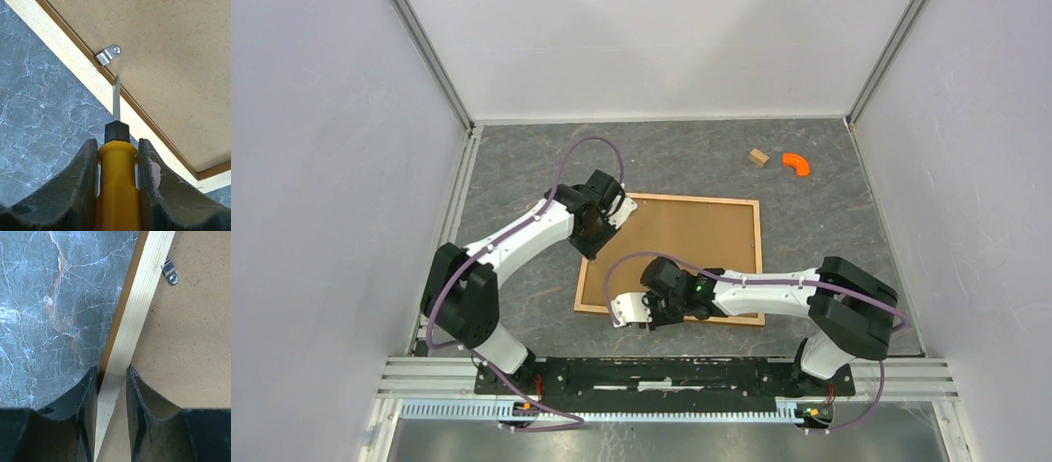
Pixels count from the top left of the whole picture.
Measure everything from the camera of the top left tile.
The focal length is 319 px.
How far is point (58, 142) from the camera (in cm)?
26.0
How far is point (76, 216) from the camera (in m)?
0.068
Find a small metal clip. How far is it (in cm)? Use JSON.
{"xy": [108, 54], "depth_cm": 19.2}
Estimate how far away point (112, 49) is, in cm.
19.0
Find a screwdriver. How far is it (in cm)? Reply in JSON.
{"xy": [118, 223], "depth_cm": 10.0}
